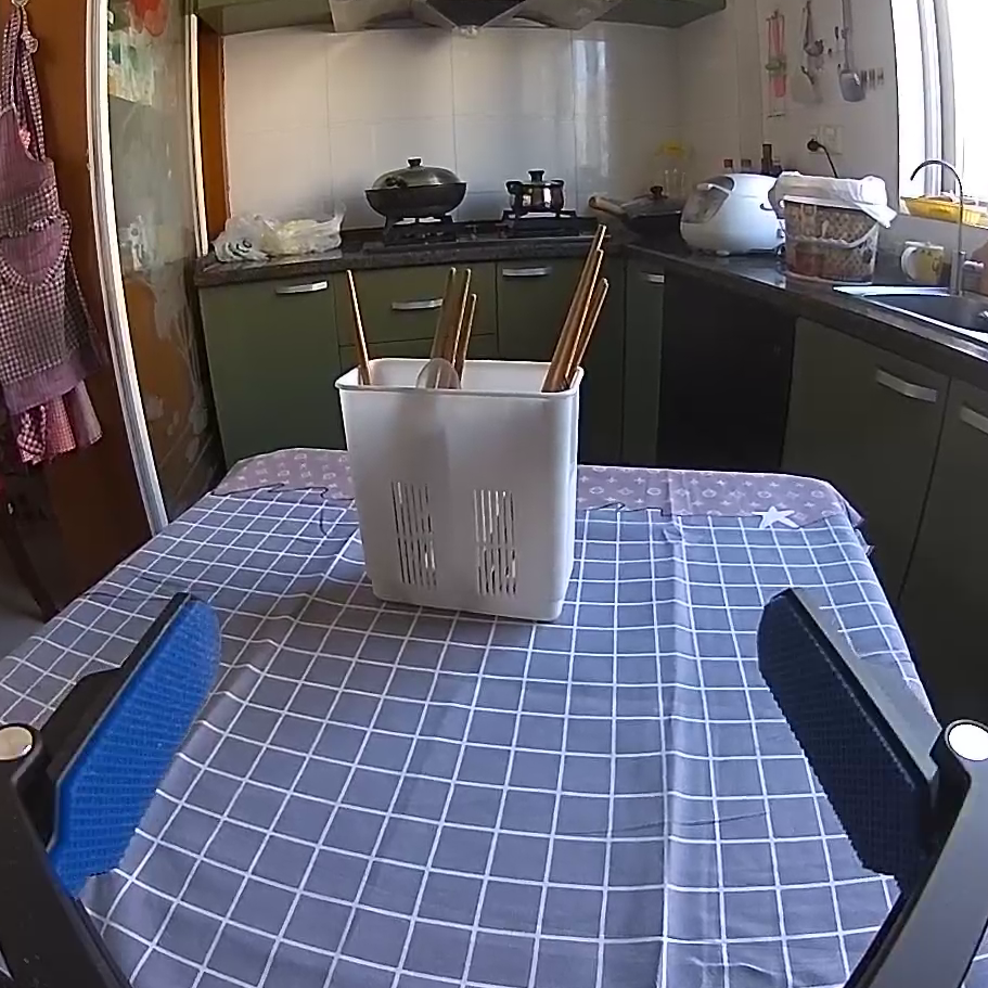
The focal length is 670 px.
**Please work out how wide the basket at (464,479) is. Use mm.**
139

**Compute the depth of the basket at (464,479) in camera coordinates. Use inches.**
15.6

